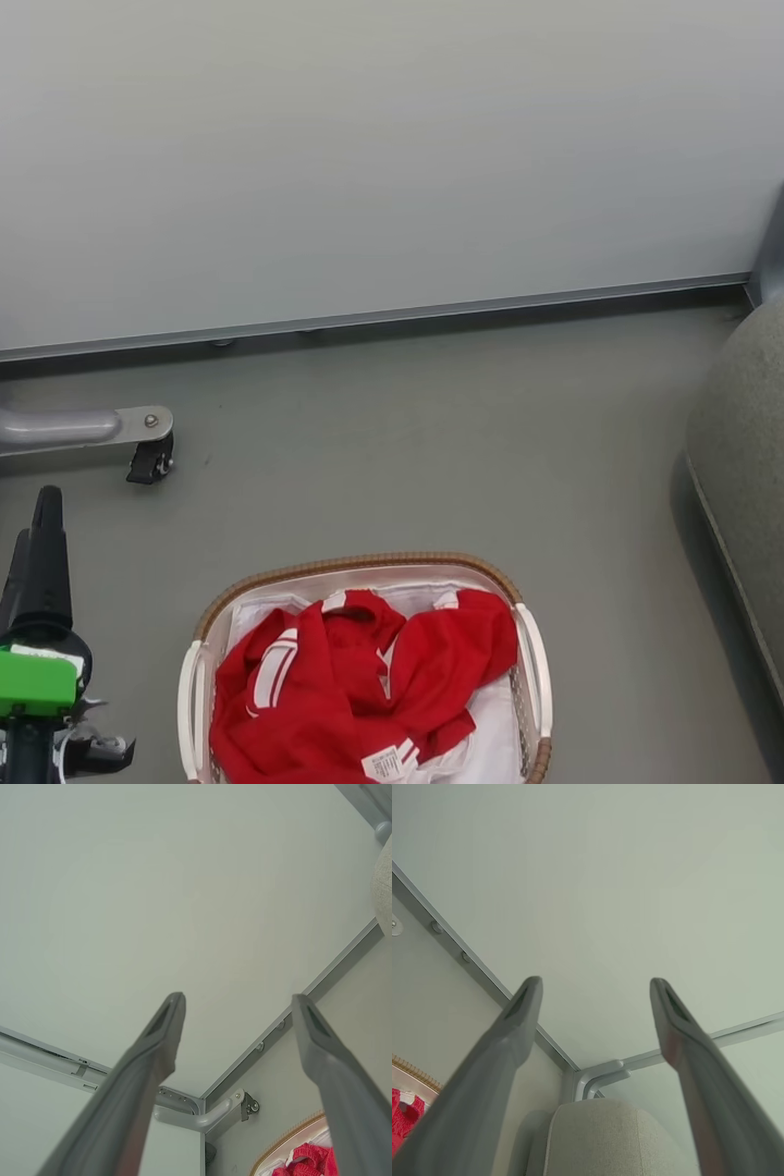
For the clothing at [306, 1162] and the surface at [329, 989], which is farther from the camera?
the surface at [329, 989]
depth of the surface at [326, 818]
20.3 inches
By what amount is the surface at [17, 1078] deeper than the surface at [153, 875]?
3.8 inches
Depth of the surface at [213, 858] from the viewer?
22.4 inches
Next, the distance between the surface at [195, 905] and the clothing at [306, 1162].
21.8 inches
How far back from the lens is the surface at [195, 905]?
24.3 inches
